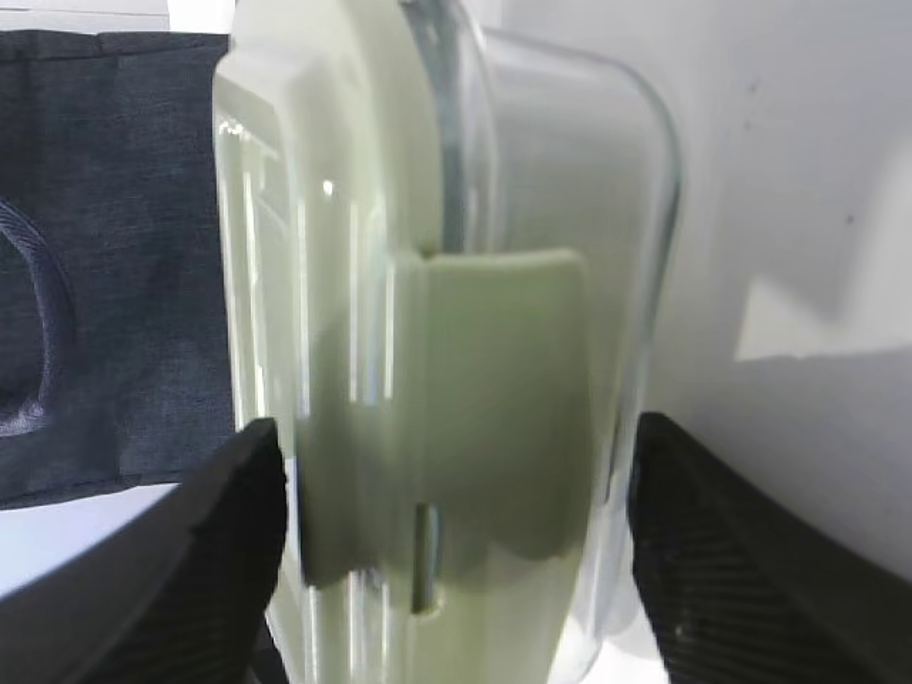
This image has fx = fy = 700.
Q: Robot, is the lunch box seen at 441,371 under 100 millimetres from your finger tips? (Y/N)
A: Y
